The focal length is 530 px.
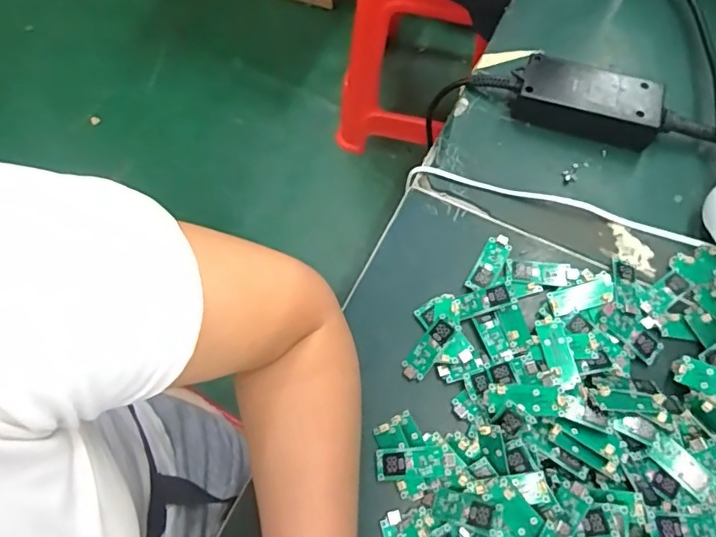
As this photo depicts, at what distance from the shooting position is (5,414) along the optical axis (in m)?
0.166

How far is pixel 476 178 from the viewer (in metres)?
0.441

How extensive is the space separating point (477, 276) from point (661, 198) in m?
0.172

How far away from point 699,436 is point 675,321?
8.4cm

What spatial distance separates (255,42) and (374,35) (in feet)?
2.074

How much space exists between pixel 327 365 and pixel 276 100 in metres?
1.218

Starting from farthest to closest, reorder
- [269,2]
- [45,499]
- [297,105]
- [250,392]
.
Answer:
[269,2] → [297,105] → [250,392] → [45,499]

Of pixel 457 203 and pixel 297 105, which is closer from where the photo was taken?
pixel 457 203

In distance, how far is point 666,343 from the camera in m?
0.381

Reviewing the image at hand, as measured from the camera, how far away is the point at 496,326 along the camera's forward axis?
0.383m

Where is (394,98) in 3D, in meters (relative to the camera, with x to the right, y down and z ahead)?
(0.096, -0.438, 1.376)

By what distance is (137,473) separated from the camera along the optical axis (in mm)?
389

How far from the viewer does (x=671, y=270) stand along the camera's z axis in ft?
1.310

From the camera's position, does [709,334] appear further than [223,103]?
No

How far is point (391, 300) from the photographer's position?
40.5 centimetres

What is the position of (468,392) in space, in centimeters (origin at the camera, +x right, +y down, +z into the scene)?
(7.6, 8.5, 36.5)

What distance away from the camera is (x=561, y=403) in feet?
1.108

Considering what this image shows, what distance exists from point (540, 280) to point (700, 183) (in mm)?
167

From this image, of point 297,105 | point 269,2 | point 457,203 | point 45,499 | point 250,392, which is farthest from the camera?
point 269,2

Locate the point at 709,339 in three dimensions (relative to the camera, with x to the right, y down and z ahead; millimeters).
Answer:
(254, 51, 378)

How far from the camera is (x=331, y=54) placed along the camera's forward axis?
147.1 centimetres

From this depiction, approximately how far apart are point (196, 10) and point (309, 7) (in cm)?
36.1
